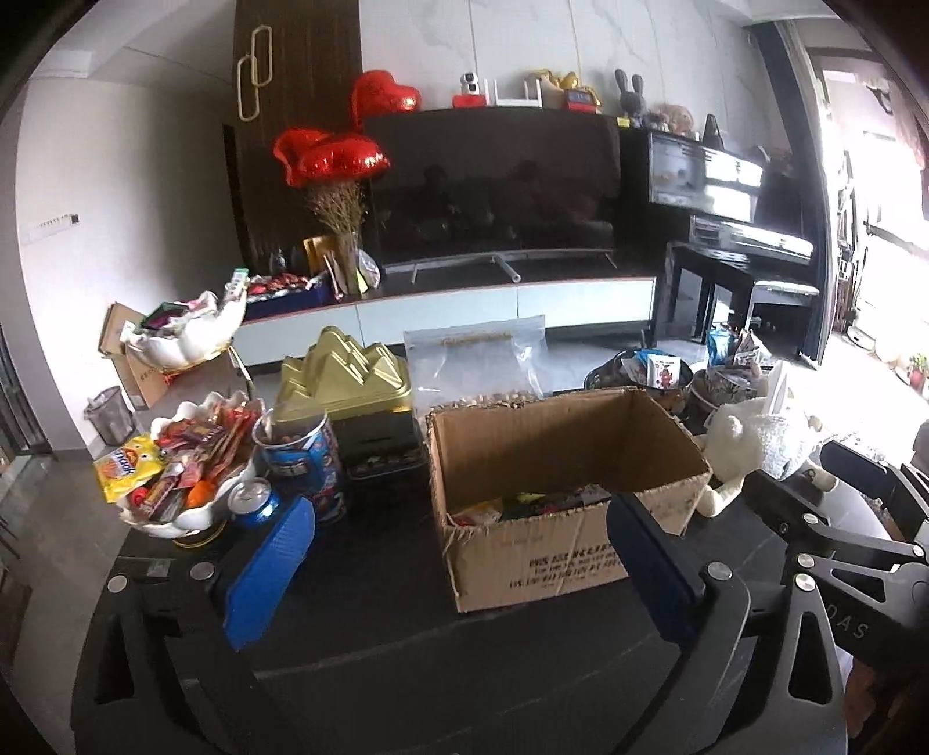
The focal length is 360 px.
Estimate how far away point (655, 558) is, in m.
0.078
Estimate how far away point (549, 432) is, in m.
0.376
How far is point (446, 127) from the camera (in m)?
1.199
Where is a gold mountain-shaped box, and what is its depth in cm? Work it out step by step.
Location: (353, 381)
Opposite edges: (343, 418), (344, 334)
Size in the image = √((344 - 343)² + (418 - 334)²) = 84 px
True size ≈ 11.6 cm
Depth = focal length · true size / size in the image = 360 · 11.6 / 84 = 49.7 cm
